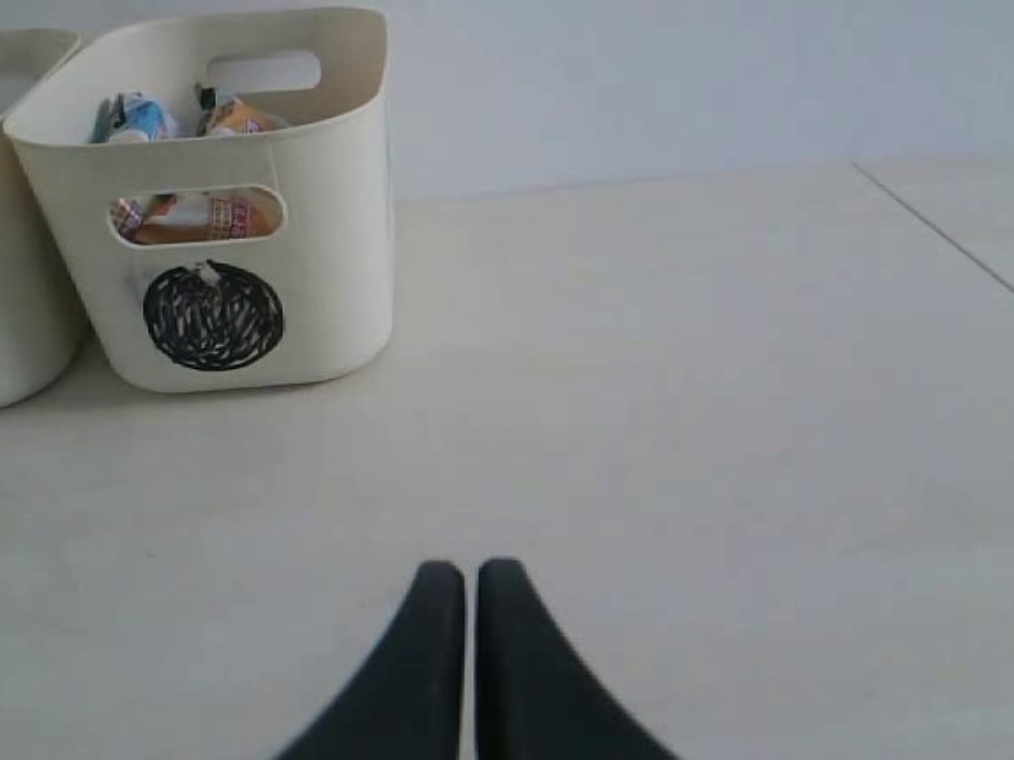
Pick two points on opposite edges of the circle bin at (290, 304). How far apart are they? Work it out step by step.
Actual span ≈ 16.2 cm
Edge pixels: (44, 213), (388, 191)
Apparent span = √((388 - 44)² + (213 - 191)²) = 345 px
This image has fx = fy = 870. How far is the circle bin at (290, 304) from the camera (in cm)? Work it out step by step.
Depth = focal length · actual span / apparent span = 870 · 16.2 / 345 = 40.9 cm
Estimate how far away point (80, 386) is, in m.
0.486
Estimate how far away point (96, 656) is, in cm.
33.3
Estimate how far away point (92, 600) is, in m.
0.356
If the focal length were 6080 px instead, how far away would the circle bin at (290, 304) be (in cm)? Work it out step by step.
Depth = focal length · actual span / apparent span = 6080 · 16.2 / 345 = 285.5 cm
